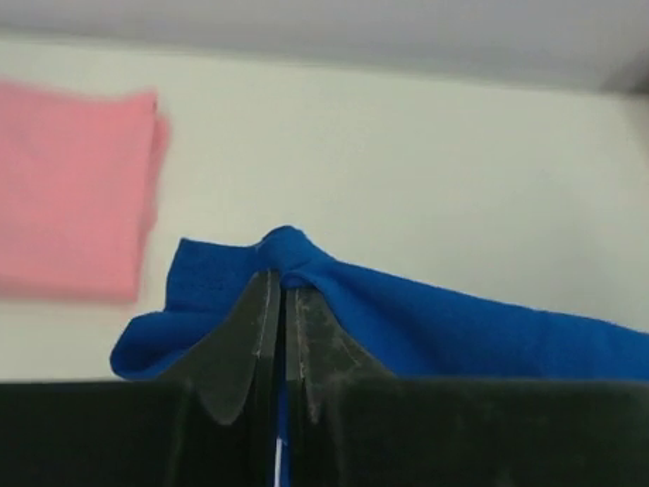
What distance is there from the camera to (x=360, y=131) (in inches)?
26.37

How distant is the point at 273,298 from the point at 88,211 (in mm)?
438

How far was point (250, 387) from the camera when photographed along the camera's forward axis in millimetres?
80

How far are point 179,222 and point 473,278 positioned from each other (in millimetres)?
287

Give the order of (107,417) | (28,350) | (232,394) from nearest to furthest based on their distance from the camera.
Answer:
(107,417), (232,394), (28,350)

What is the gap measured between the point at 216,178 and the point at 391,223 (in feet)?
0.59

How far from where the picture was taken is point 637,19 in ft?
2.43

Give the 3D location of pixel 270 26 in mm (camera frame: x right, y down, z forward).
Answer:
(-64, -255, 699)

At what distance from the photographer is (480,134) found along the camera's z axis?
707 millimetres

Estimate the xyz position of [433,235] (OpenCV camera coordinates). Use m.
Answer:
(0.108, -0.009, 0.618)

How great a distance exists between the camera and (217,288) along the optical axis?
0.522 ft

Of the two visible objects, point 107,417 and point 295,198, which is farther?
point 295,198

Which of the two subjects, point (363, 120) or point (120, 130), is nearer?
point (120, 130)

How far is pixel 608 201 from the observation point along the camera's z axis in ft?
2.28

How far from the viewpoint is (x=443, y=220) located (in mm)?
631

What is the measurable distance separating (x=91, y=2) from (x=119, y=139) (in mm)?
200

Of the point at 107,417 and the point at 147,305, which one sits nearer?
the point at 107,417

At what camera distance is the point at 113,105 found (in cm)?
58.0

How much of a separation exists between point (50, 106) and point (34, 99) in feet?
0.06

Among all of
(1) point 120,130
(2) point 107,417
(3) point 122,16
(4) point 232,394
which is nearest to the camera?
(2) point 107,417

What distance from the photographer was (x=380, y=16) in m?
0.70

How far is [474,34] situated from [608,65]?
8.04 inches

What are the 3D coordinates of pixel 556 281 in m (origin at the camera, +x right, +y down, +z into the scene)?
(0.231, 0.037, 0.623)
